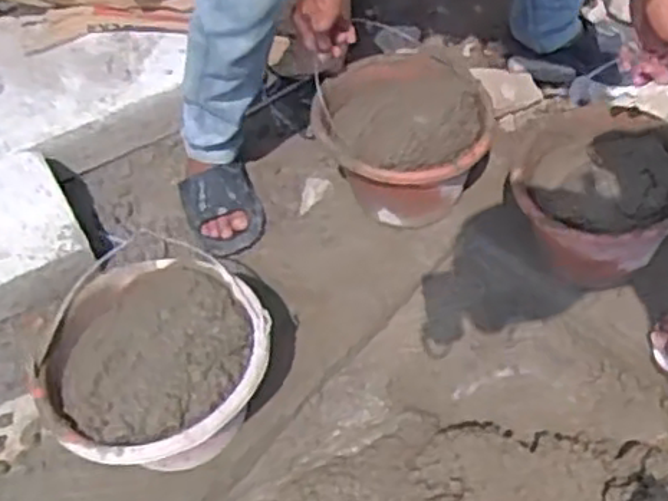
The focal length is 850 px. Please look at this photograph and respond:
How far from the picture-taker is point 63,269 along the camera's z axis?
1.25 meters

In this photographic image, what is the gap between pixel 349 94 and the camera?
1.17 metres

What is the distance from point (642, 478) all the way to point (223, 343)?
534 mm

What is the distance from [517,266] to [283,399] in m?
0.38

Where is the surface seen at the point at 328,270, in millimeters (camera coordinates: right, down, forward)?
(-3, 26, 1161)

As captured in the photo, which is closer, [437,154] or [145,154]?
[437,154]

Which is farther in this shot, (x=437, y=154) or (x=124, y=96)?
(x=124, y=96)

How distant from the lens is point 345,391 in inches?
44.08

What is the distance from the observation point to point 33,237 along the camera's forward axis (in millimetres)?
1243

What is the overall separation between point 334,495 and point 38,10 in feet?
3.37

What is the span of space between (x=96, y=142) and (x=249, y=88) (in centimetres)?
36.0

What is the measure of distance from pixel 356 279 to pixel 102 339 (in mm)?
335

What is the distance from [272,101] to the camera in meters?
1.47

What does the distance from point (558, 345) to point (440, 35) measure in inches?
24.72

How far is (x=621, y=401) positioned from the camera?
112.8 cm

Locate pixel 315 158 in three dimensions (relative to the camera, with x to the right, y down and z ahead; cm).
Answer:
(-2.6, -15.1, 139.1)

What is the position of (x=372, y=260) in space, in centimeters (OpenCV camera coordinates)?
(5.7, 1.3, 116.5)

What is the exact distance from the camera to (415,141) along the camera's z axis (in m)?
1.09

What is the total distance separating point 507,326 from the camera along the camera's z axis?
1173mm

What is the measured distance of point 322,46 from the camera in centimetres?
107.2
